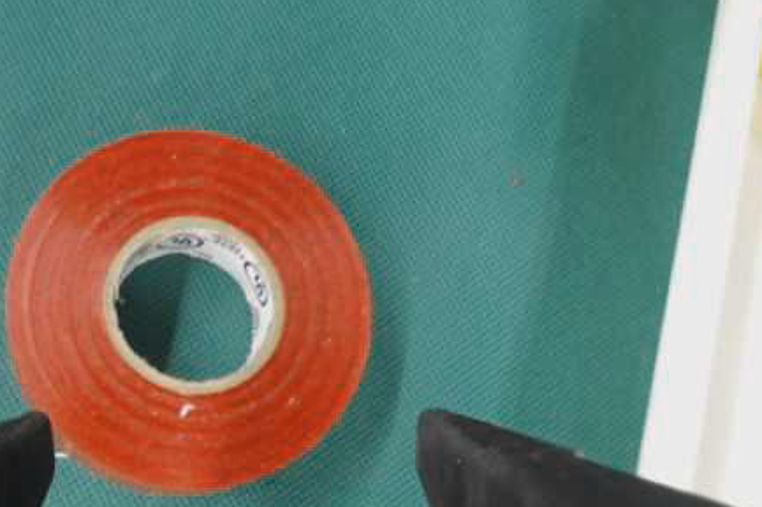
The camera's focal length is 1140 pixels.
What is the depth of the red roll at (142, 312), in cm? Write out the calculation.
True span ≈ 7.3 cm
Endpoints: (7, 312), (370, 312)
Apparent span = 370 - 7 = 363 px
Depth = focal length * true span / apparent span = 1140 * 7.3 / 363 = 22.9 cm
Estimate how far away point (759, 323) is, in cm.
27.0
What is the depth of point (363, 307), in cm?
23.6
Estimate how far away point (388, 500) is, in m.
0.25
